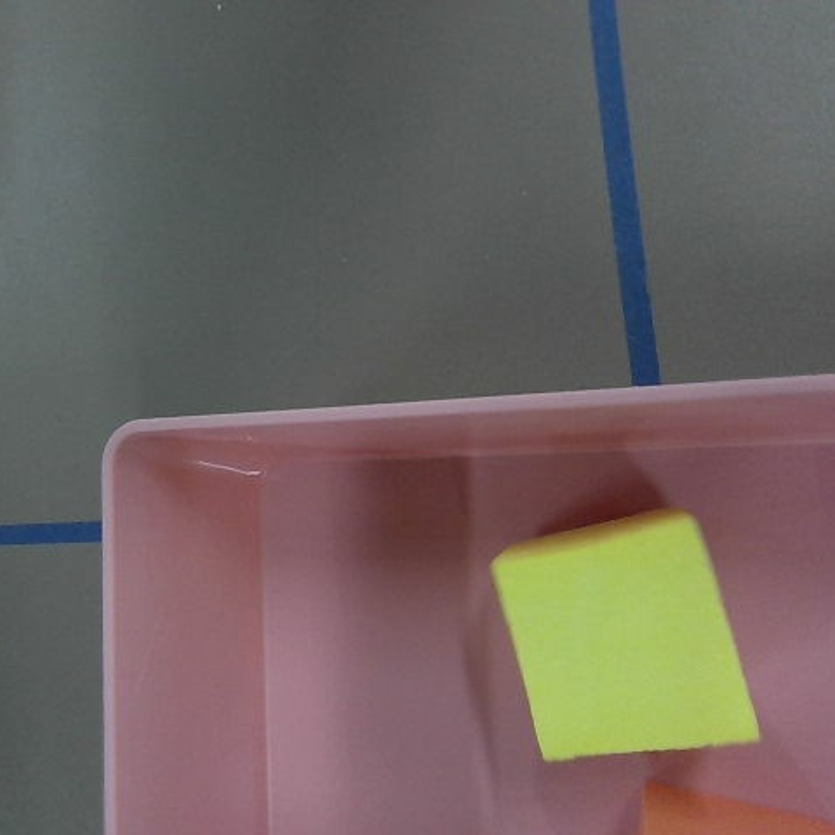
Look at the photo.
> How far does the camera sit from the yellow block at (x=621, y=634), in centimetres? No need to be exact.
24
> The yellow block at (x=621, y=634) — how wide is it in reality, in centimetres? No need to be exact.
6
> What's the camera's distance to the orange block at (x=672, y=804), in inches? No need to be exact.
11
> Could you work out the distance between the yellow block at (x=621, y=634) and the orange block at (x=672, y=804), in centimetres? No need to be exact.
8
